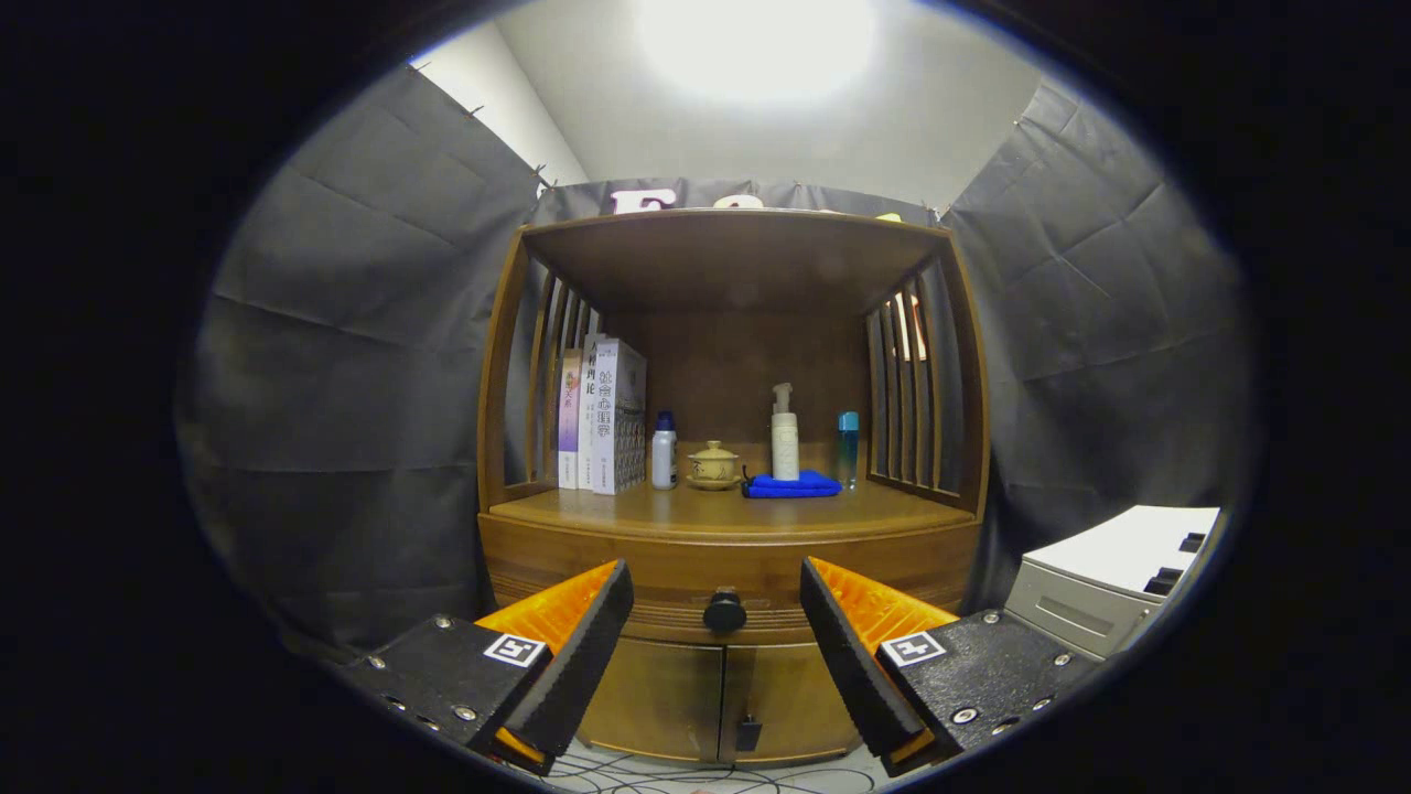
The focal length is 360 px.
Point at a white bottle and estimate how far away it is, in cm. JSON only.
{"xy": [781, 422], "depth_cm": 58.5}
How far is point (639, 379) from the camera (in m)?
0.614
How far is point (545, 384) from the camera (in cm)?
47.7
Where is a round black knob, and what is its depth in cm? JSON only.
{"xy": [722, 615], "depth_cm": 25.7}
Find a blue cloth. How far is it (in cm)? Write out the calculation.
Position in the image: (762, 486)
Edges: (743, 486), (838, 482)
Size in the image = √((838 − 743)² + (486 − 482)²) = 95 px
Real size ≈ 13.7 cm
Depth = focal length × real size ÷ size in the image = 360 × 13.7 ÷ 95 = 51.9 cm
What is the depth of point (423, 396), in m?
0.713
